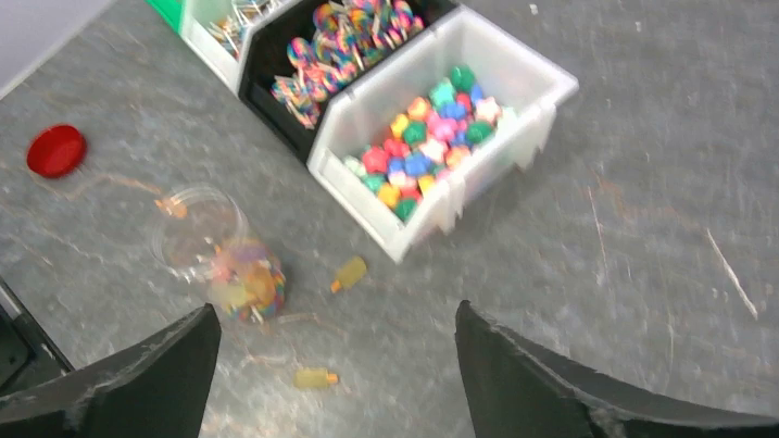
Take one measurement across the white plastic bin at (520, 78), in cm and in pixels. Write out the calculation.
Actual size ≈ 18.9 cm
Edges: (342, 204), (534, 51)
Apparent size = sqrt((534 - 342)^2 + (204 - 51)^2) = 246 px
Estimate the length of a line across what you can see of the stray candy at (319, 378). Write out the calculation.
Actual size ≈ 3.5 cm
Edges: (293, 378), (338, 378)
Apparent size = 338 - 293 = 45 px
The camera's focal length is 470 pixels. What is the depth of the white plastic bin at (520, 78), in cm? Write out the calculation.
Distance from the camera = focal length * actual size / apparent size = 470 * 18.9 / 246 = 36.1 cm
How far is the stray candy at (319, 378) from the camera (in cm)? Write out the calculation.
Distance from the camera = focal length * actual size / apparent size = 470 * 3.5 / 45 = 36.6 cm
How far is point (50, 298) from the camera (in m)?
0.442
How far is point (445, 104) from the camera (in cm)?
40.4
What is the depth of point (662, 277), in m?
0.349
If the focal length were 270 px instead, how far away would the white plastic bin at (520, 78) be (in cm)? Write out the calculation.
Distance from the camera = focal length * actual size / apparent size = 270 * 18.9 / 246 = 20.7 cm
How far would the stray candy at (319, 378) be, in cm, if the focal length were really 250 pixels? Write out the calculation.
Distance from the camera = focal length * actual size / apparent size = 250 * 3.5 / 45 = 19.4 cm
